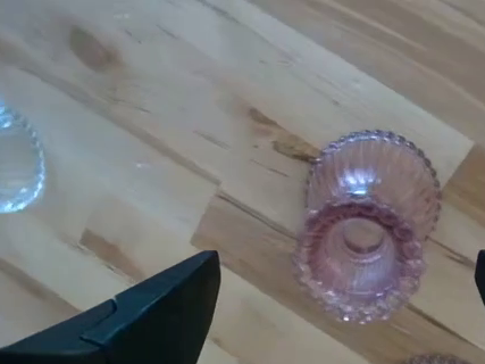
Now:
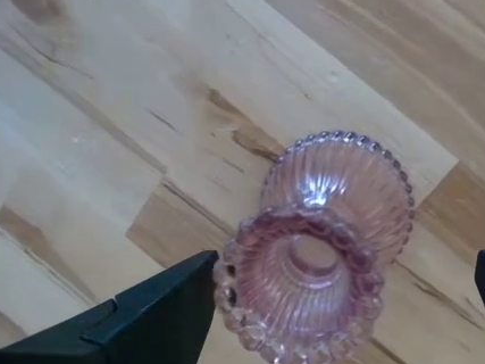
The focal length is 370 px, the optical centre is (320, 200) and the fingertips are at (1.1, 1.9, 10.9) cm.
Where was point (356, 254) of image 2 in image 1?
[400, 227]
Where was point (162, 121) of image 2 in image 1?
[212, 141]
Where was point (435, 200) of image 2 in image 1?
[458, 180]
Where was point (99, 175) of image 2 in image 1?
[163, 194]
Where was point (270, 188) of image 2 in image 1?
[314, 186]
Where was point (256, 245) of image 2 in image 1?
[319, 230]
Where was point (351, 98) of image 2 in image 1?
[373, 100]
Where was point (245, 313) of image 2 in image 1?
[317, 284]
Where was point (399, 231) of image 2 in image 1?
[429, 210]
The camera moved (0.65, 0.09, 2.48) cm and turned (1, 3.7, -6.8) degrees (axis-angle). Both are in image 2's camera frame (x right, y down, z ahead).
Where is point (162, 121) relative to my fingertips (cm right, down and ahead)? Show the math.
Match in image 1: (212, 141)
Lens distortion: small
With the camera's turn undone = (212, 141) rotated by (-1, -3.7, 6.8) degrees = (194, 132)
Parallax in x = 194 - 162 = 32 px
Pixels from centre = 194 - 320 = -126 px
Depth = (focal length × move right - pixels from centre × move ahead) / parallax = (370 × 0.65 - (-126) × 2.48) / 32 = (240.5 - (-312.48)) / 32 = 552.98 / 32 = 17.3 cm
Right of the camera = (x - centre x) × depth / focal length = (162 - 320) × 17.3 / 370 = -7.4 cm
Down from the camera = (y - centre y) × depth / focal length = (121 - 200) × 17.3 / 370 = -3.7 cm
Offset = (right, down, depth) - fingertips = (-7.4, -3.7, 17.3) - (1.1, 1.9, 10.9) = (-8.5, -5.6, 6.4) cm
Between the fingers? no
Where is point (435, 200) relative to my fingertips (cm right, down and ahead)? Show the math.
Match in image 1: (458, 180)
Lens distortion: small
With the camera's turn undone = (458, 180) rotated by (-1, -3.7, 6.8) degrees = (432, 202)
Parallax in x = 432 - 435 = -3 px, too small to triangulate
Depth by eye ≈ 16.2 cm
Right of the camera = (x - centre x) × depth / focal length = (435 - 320) × 16.2 / 370 = 5.0 cm
Down from the camera = (y - centre y) × depth / focal length = (200 - 200) × 16.2 / 370 = 0.0 cm
Offset = (right, down, depth) - fingertips = (5.0, 0.0, 16.2) - (1.1, 1.9, 10.9) = (3.9, -1.9, 5.3) cm
Between the fingers? no
